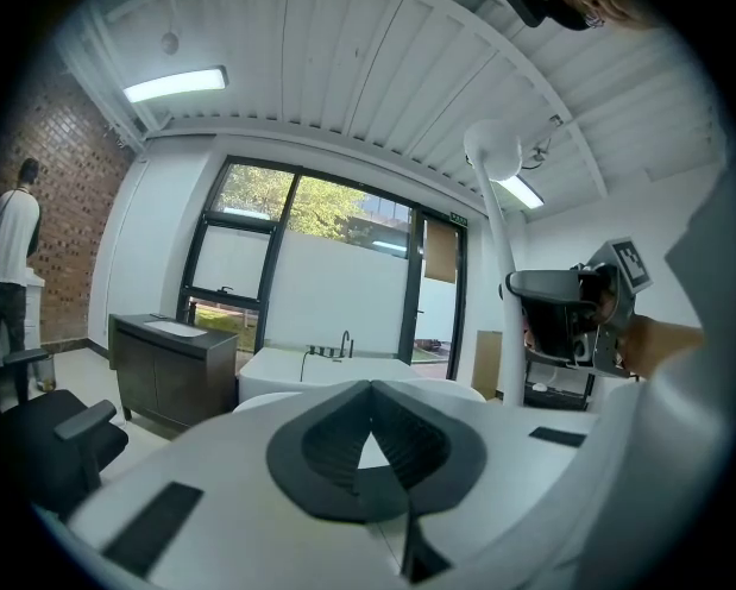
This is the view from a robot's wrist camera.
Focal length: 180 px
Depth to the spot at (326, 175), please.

Its depth is about 277.4 cm.

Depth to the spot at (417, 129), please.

Its depth is about 202.9 cm.

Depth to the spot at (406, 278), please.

Its depth is about 321.6 cm.

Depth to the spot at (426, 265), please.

Its depth is about 335.2 cm.

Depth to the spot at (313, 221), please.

Its depth is about 273.9 cm.

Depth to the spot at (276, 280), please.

Its depth is about 254.0 cm.

